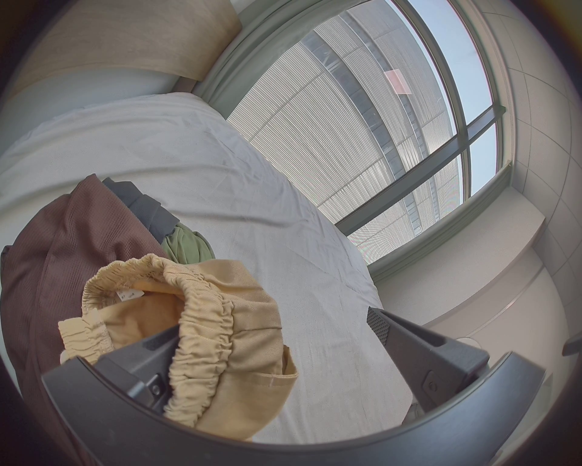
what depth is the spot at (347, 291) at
70.2 cm from the camera.
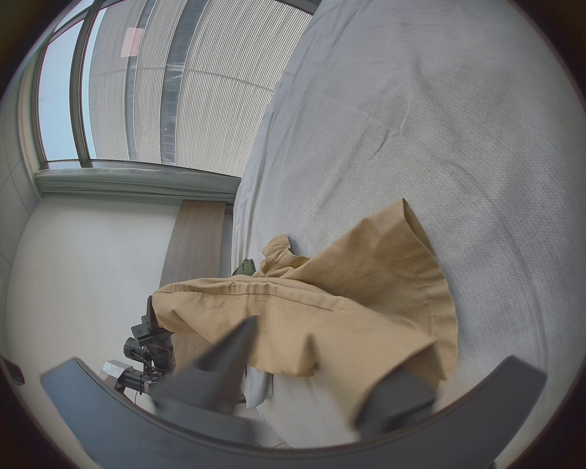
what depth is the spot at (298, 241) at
27.1 cm from the camera.
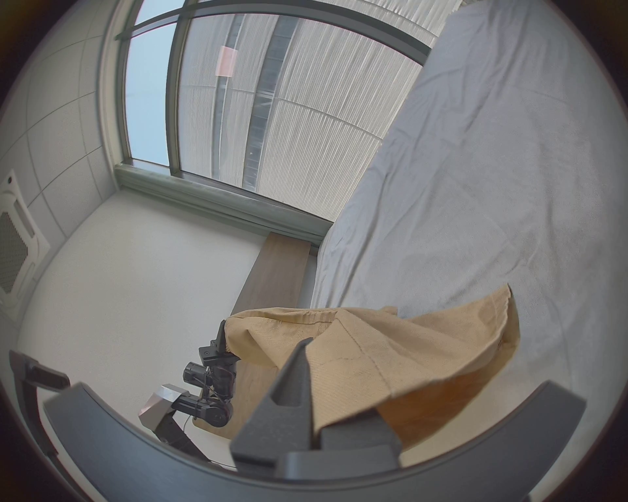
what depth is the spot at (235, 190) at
139.4 cm from the camera.
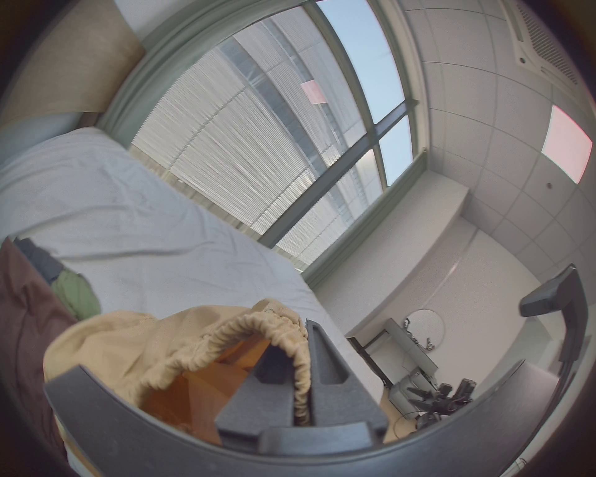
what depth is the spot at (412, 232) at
190.7 cm from the camera.
